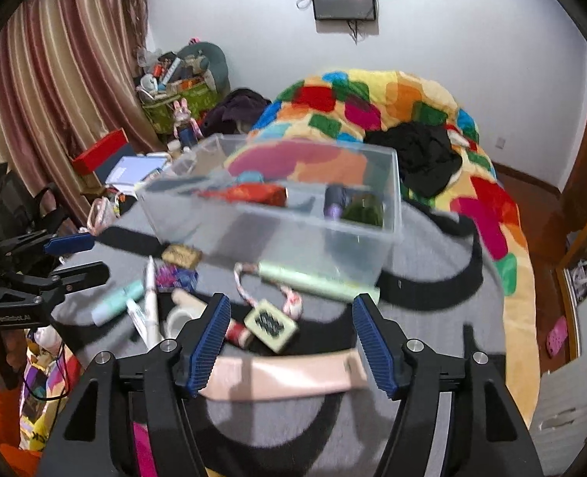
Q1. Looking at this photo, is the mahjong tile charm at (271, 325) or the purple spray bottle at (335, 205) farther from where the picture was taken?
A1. The purple spray bottle.

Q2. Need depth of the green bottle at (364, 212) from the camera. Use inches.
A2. 8.3 inches.

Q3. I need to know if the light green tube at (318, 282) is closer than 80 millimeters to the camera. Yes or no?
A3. No.

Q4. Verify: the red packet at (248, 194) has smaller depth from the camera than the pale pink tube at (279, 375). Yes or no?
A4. No.

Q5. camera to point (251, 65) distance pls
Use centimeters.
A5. 146.3 centimeters.

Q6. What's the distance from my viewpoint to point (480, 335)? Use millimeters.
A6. 154 millimeters.

